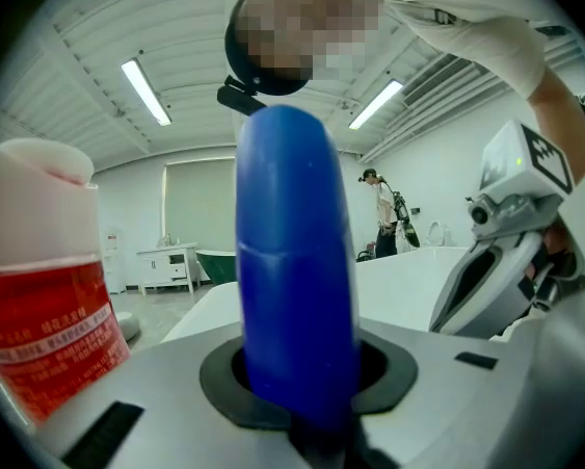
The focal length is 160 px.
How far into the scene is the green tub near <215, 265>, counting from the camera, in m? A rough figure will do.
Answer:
2.4 m
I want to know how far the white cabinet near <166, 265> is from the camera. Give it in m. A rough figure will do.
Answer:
2.4 m
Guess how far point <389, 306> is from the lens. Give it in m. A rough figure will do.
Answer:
0.7 m
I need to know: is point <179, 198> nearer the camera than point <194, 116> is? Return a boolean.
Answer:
false
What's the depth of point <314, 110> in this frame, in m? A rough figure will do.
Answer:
2.6 m
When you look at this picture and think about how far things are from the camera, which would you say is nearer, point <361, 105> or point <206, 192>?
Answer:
point <361, 105>
